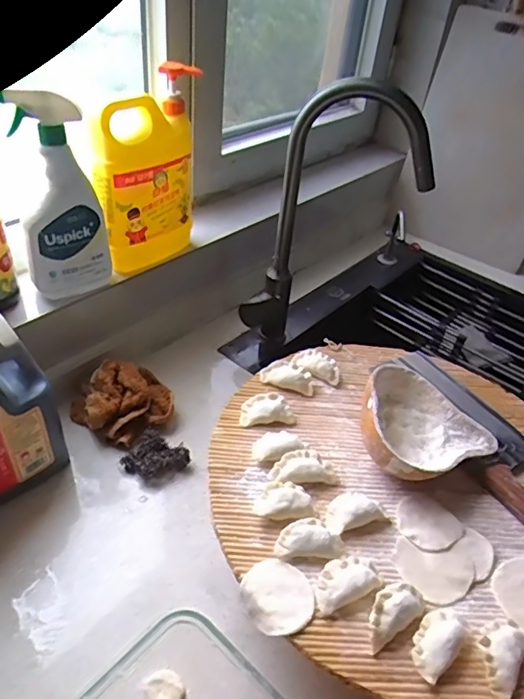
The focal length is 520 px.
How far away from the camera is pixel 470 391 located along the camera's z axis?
64.2 cm

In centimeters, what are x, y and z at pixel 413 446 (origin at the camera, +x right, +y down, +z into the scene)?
(16.1, 10.3, 55.3)

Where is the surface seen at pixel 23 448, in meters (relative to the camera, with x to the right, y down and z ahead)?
(-0.263, 0.109, 0.575)

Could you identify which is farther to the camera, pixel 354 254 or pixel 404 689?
pixel 354 254

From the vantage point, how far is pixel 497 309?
112.2cm

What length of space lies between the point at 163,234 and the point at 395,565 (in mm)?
534

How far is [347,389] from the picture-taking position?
25.20 inches

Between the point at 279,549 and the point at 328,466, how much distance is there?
0.352 ft

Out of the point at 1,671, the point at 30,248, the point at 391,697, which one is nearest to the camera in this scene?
the point at 391,697

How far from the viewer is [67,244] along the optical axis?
0.655 m

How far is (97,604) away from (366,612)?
279 millimetres

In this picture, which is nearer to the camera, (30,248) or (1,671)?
(1,671)

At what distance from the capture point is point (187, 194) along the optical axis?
76.8cm

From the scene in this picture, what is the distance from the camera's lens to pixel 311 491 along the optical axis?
51.8 cm

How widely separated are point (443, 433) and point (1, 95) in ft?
1.958

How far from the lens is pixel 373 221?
4.153 feet

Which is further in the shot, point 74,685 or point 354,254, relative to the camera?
point 354,254

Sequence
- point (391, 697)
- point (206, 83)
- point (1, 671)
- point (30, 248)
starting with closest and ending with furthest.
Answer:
1. point (391, 697)
2. point (1, 671)
3. point (30, 248)
4. point (206, 83)

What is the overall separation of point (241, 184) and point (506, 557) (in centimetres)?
78.8

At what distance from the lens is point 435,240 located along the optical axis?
50.69 inches

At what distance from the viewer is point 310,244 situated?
1382mm

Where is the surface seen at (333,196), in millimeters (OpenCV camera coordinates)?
(172, -369, 1261)

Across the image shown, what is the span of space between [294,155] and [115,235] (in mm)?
265
